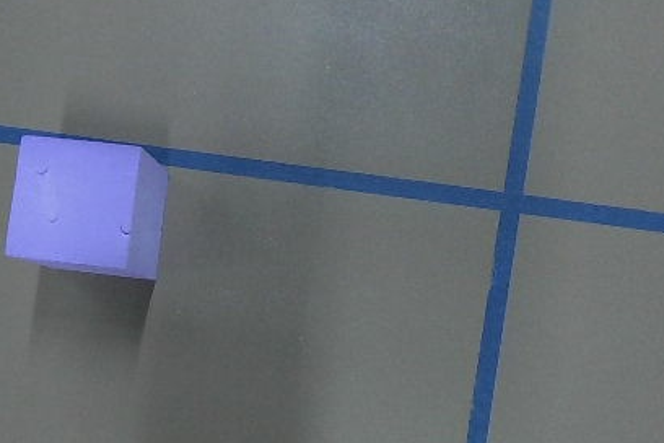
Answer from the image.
<question>How wide should I open the fingers to get around the purple block?</question>
<answer>0.079 m</answer>
